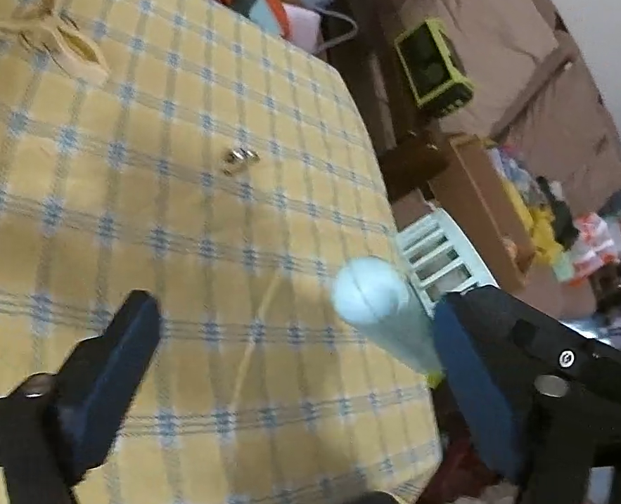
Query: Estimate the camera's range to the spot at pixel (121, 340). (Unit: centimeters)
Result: 9.0 cm.
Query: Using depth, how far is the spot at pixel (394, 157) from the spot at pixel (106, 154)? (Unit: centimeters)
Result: 47.4 cm.
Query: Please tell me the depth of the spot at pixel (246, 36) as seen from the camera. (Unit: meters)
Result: 0.349 m.
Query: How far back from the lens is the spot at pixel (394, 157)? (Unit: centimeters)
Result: 61.6 cm.
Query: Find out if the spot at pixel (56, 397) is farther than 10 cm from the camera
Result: No.
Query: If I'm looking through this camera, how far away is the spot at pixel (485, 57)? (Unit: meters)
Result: 0.956 m.
